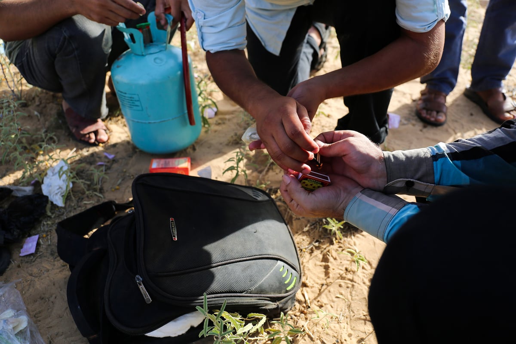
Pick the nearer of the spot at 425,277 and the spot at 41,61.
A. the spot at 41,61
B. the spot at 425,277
B
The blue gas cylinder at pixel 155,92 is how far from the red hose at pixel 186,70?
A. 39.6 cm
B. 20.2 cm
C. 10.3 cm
C
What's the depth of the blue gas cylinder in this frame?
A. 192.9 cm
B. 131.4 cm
B
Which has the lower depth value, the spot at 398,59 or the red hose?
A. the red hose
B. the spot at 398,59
B
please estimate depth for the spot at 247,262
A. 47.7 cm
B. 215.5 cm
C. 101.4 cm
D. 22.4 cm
C
